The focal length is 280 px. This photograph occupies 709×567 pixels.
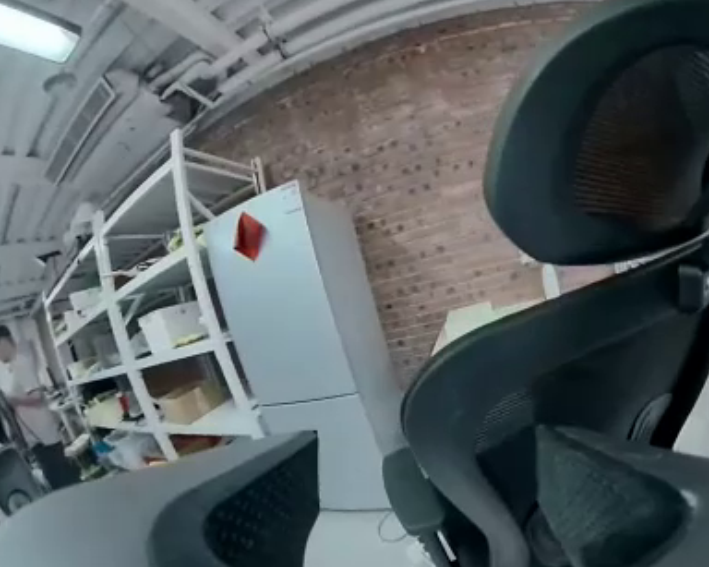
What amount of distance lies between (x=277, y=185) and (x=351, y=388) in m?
1.36

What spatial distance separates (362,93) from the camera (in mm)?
1544

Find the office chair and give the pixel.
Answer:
(534,368)

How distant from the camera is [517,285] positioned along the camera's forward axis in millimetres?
1324

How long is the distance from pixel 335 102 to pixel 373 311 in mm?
1296

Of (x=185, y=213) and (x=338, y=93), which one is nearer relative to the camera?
(x=185, y=213)

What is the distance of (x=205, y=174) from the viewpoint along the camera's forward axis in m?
1.47

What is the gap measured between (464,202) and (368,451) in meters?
1.33

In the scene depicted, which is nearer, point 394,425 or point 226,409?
point 394,425

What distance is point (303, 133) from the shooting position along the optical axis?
1718 mm

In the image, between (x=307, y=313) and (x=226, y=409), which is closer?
(x=307, y=313)

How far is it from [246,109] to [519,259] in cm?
209.3

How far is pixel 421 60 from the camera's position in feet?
4.55

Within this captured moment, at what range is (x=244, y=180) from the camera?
1708 millimetres

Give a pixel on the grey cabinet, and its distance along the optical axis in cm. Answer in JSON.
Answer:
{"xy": [296, 329], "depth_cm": 113.8}

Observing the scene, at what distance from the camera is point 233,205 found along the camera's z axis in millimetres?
1939

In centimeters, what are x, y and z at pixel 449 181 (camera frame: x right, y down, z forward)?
(49.2, -56.3, 140.8)

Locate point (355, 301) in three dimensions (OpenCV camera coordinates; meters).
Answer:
(0.003, 0.087, 1.340)

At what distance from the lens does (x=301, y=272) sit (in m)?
1.10
